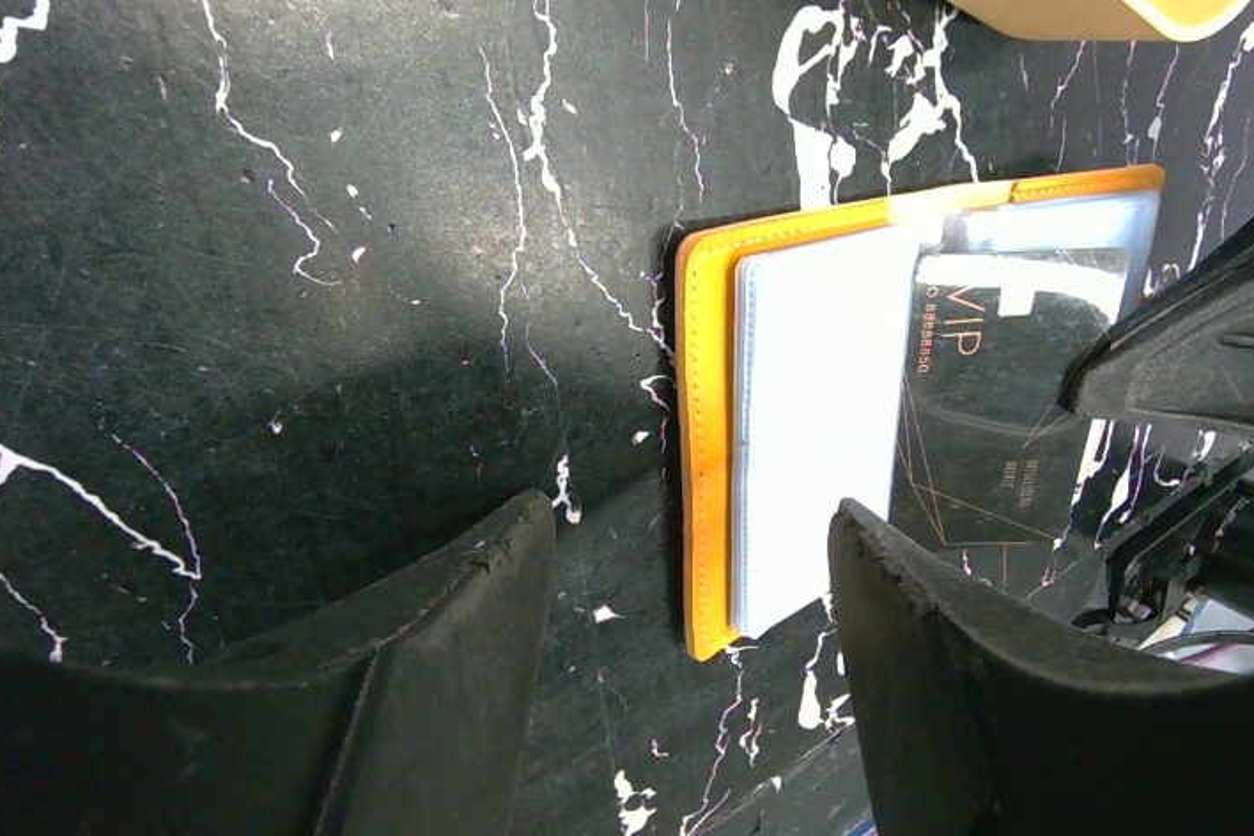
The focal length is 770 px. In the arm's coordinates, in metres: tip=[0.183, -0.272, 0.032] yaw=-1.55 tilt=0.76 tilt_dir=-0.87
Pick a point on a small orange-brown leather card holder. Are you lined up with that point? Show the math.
Small orange-brown leather card holder: at (707, 447)
Where the gripper would land if it went straight down: (637, 473)
Gap right in the picture ≈ 0.014 m
Gap up in the picture ≈ 0.004 m
Picture right, in the arm's axes = (cos(yaw), sin(yaw)) = (cos(-1.55), sin(-1.55)) = (0.021, -1.000)
Picture up, in the arm's axes = (-sin(yaw), cos(yaw)) = (1.000, 0.021)
Move = gap right × picture right + gap up × picture up = 0.014 × (0.021, -1.000) + 0.004 × (1.000, 0.021) = (0.004, -0.014) m
New position = tip + move = (0.183, -0.272) + (0.004, -0.014) = (0.187, -0.286) m
Distance to move = √(0.004² + (-0.014)²) = 0.015 m
Lined up (within 0.02 m)? 0.015 < 0.02, so yes
